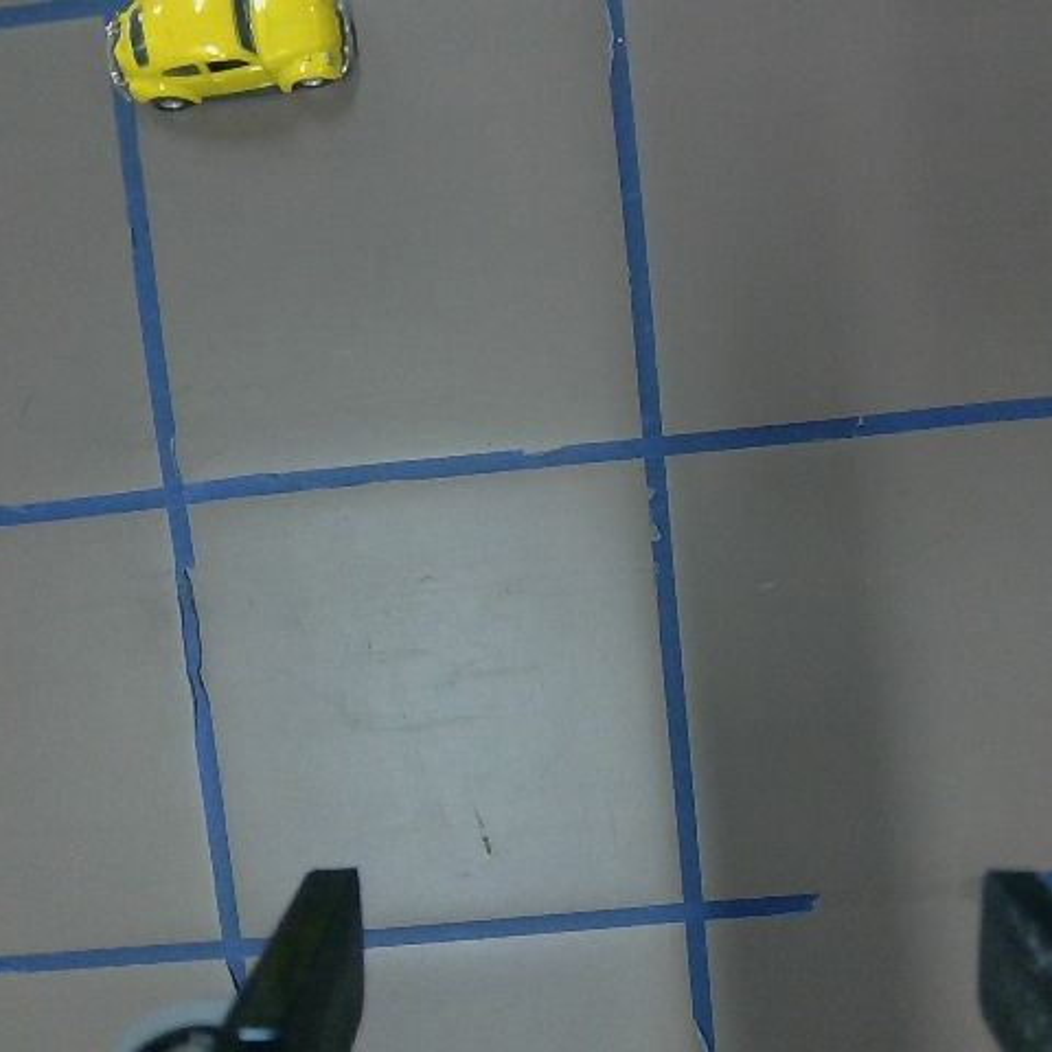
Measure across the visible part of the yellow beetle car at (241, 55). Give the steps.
True span ≈ 11.2 cm
Opposite edges: (108, 55), (353, 55)
Span in the image = 353 - 108 = 245 px
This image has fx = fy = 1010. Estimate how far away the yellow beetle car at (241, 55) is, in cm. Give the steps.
Depth = focal length * true span / span in the image = 1010 * 11.2 / 245 = 46.2 cm
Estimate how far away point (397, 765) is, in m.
0.52
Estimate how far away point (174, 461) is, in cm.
51.2
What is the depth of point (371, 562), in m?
0.51
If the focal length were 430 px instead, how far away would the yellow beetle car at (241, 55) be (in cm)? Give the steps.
Depth = focal length * true span / span in the image = 430 * 11.2 / 245 = 19.7 cm
